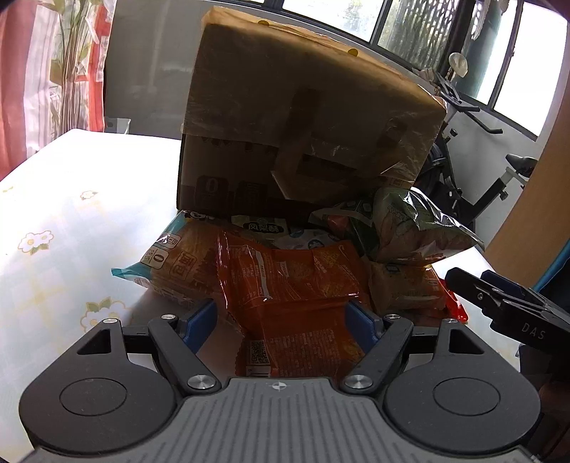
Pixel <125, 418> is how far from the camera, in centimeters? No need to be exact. Looks like 4 cm.
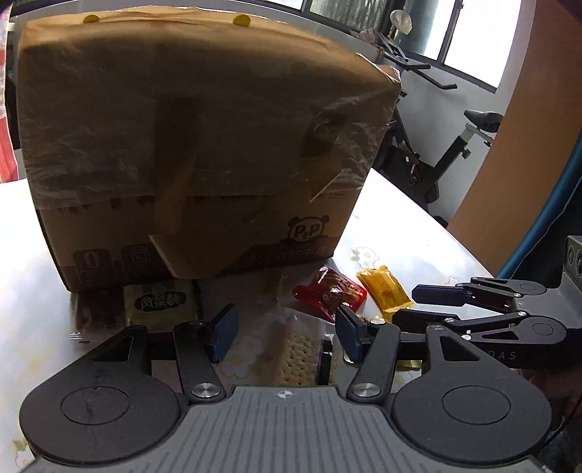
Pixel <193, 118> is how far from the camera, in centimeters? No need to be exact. Looks like 14 cm.
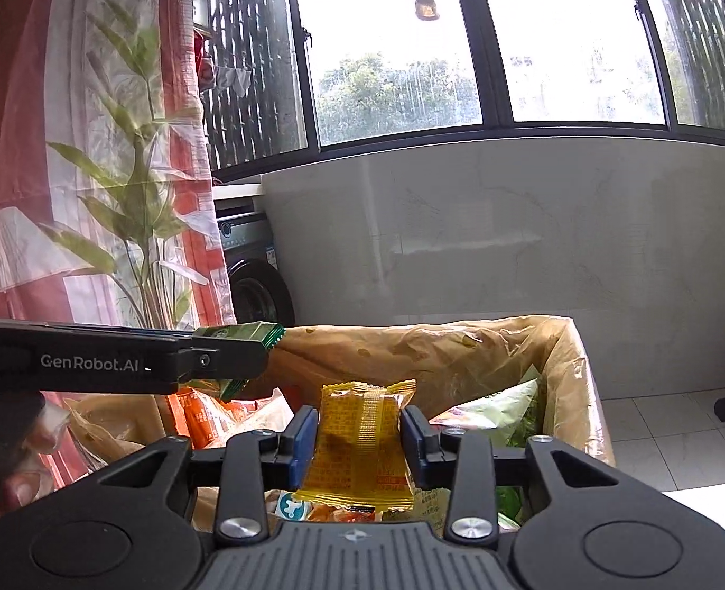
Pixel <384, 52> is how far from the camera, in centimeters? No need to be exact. Looks like 134 cm.
